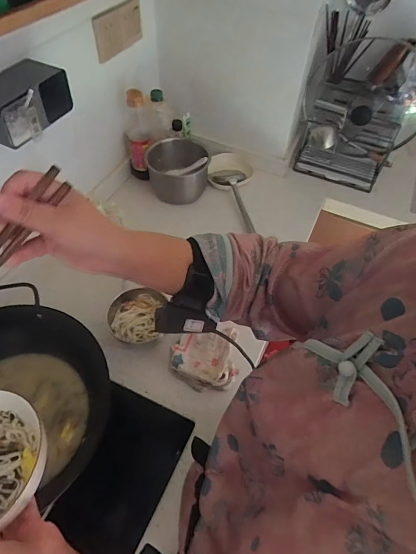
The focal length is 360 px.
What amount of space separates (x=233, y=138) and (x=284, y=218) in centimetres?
30.4

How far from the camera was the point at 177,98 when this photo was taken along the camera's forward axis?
1205mm

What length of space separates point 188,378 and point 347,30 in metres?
0.983

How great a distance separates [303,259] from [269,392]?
0.138m

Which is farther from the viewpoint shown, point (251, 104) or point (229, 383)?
point (251, 104)

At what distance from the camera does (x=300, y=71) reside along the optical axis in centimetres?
101.7

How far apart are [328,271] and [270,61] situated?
33.67 inches

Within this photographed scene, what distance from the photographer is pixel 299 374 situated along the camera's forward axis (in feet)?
1.016

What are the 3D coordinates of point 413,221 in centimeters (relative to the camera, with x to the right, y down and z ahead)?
(59.9, -16.3, 105.6)

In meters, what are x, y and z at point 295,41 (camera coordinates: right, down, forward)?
(0.218, -0.590, 0.907)

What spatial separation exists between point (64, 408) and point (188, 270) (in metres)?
0.356

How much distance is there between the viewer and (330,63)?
102.0 cm

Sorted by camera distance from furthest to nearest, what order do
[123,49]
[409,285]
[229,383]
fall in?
[123,49] → [229,383] → [409,285]

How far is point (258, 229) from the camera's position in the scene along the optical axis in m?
1.152

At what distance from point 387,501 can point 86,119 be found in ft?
3.214

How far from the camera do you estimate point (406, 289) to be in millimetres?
261

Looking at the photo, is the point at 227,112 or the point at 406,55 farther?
the point at 227,112

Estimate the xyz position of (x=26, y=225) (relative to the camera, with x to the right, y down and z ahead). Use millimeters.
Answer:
(-158, -45, 316)

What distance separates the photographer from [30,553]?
0.320 meters

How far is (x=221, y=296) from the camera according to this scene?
0.407m

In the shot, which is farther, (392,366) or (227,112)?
(227,112)

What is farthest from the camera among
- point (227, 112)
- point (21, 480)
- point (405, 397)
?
point (227, 112)

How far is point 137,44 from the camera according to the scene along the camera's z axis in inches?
38.32
